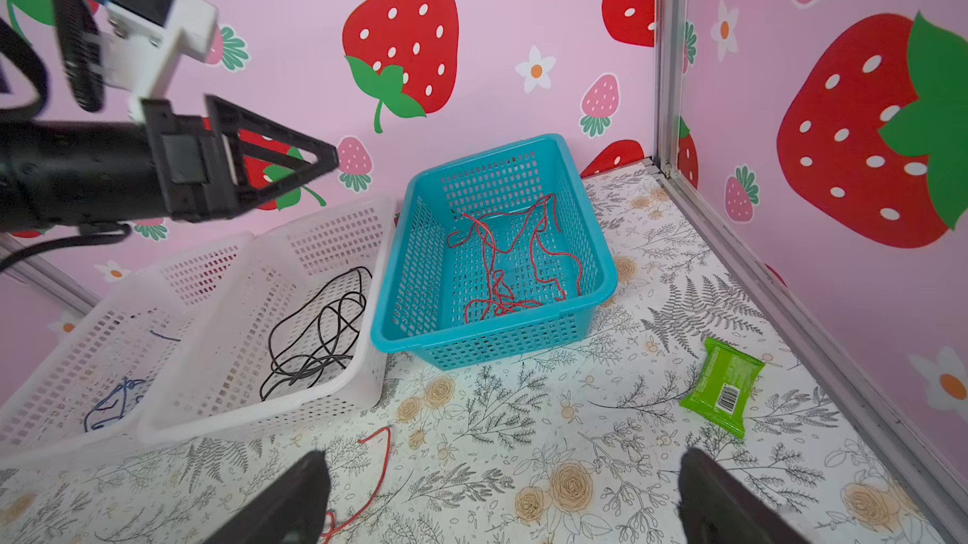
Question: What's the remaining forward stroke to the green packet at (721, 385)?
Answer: 19.9 centimeters

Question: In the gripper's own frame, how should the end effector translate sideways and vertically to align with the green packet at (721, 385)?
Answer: 20.6 centimeters right / 15.8 centimeters down

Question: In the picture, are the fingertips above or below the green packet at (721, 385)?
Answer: below

